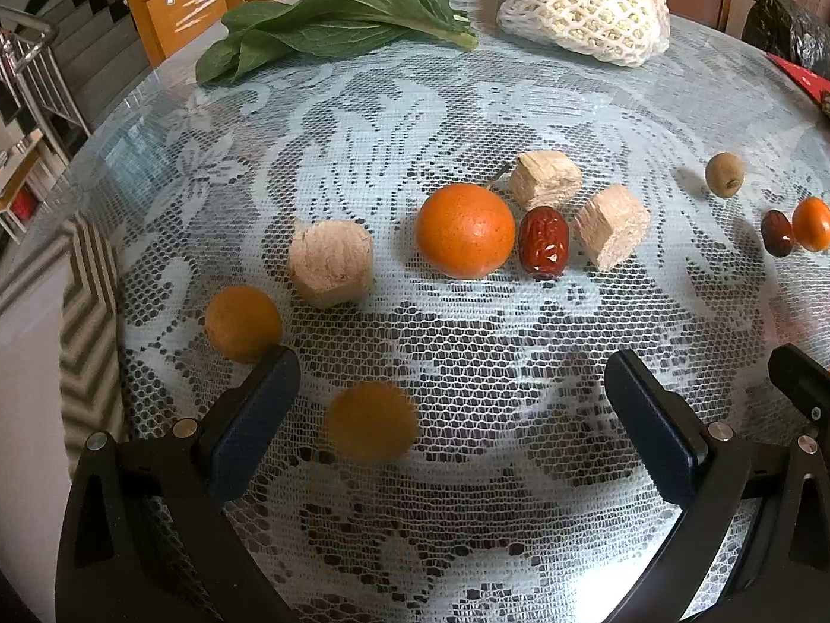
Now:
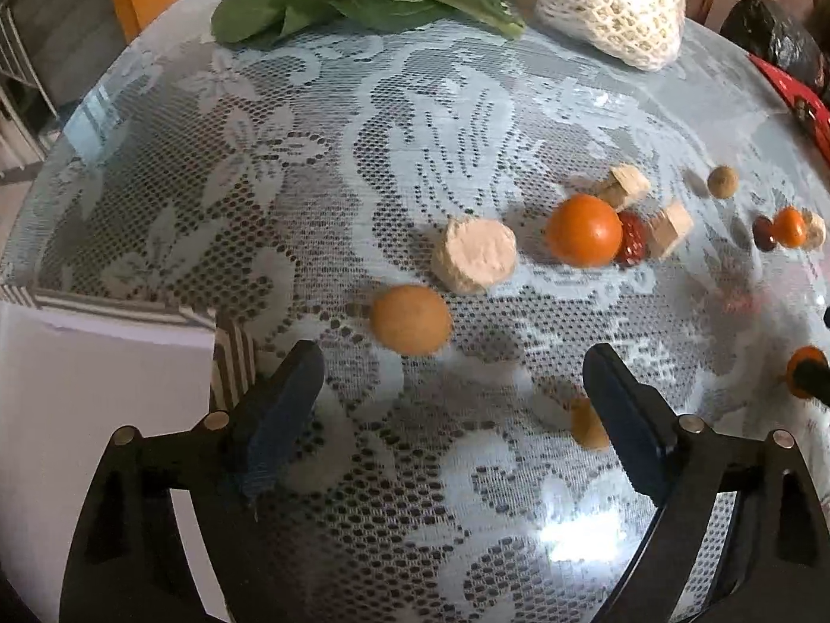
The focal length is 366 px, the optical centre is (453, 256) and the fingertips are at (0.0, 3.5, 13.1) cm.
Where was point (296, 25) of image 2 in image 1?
[254, 61]
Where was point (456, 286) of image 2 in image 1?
[305, 295]
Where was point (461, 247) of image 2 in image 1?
[303, 252]
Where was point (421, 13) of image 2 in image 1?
[375, 37]
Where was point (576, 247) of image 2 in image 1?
[439, 247]
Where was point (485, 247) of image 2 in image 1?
[331, 252]
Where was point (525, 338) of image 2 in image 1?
[390, 364]
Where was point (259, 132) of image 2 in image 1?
[202, 158]
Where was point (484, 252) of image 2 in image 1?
[328, 257]
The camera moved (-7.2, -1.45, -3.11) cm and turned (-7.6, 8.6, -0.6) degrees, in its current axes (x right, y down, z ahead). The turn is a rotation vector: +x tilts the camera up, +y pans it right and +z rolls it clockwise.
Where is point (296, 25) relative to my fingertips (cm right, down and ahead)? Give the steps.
Same point in image 1: (254, 61)
Lens distortion: too large to triangulate
Depth by eye ≈ 20.8 cm
Right of the camera ≈ -11.3 cm
Down from the camera ≈ -16.6 cm
Offset = (right, down, depth) - fingertips = (-11.3, -16.6, 20.8) - (0.0, 3.5, 13.1) = (-11.3, -20.1, 7.7) cm
Between the fingers? no
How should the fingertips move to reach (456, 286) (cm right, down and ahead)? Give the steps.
Same point in image 1: (305, 295)
Lens distortion: small
With the camera's turn undone = (305, 295) rotated by (7.6, -8.6, 0.6) degrees = (237, 245)
Disparity in x = 237 - 456 = -219 px
Pixels from centre = 237 - 453 = -216 px
Depth = (focal length · move right - pixels from centre · move ahead) / disparity = (366 · (-7.2) - (-216) · (-3.11)) / (-219) = (-2635.2 - 671.76) / (-219) = -3306.96 / (-219) = 15.1 cm
Right of the camera = (x - centre x) · depth / focal length = (456 - 453) · 15.1 / 366 = 0.1 cm
Down from the camera = (y - centre y) · depth / focal length = (286 - 256) · 15.1 / 366 = 1.2 cm
Offset = (right, down, depth) - fingertips = (0.1, 1.2, 15.1) - (0.0, 3.5, 13.1) = (0.1, -2.3, 2.0) cm
Between the fingers? no
